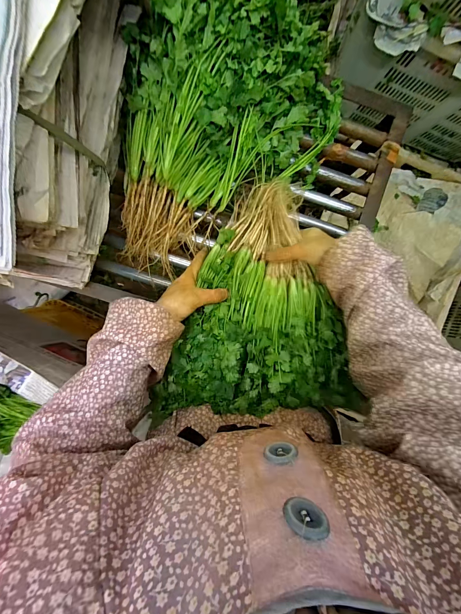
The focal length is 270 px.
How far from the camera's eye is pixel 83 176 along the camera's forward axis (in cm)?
36.1

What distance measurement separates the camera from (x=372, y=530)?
0.165 m

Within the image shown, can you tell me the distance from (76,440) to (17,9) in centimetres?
40.1

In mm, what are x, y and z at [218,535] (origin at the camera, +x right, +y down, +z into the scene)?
(-7, 133, 158)

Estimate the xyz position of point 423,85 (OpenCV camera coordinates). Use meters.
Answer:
(0.495, -0.567, 0.694)

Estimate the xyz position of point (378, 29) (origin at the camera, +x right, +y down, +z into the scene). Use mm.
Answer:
(319, -600, 585)

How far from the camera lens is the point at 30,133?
0.276 m

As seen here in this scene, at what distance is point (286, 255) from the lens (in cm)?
41.9

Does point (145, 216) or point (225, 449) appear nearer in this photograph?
point (225, 449)

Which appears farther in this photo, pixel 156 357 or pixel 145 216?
pixel 145 216

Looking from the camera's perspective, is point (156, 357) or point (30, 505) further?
point (156, 357)

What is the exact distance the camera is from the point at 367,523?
0.548 feet

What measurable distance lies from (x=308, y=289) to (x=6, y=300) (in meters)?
1.375

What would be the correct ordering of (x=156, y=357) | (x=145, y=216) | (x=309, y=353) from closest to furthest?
(x=156, y=357), (x=309, y=353), (x=145, y=216)

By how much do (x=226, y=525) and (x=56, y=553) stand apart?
0.101 meters

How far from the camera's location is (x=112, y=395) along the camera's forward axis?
0.326 metres

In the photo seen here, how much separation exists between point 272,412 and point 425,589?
0.255 metres

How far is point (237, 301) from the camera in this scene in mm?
418

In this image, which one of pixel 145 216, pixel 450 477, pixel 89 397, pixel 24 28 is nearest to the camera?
pixel 450 477

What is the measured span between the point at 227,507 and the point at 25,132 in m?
0.377

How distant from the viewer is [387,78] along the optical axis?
28.19 inches

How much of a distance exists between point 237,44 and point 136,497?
0.535 meters

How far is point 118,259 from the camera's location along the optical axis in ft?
1.603
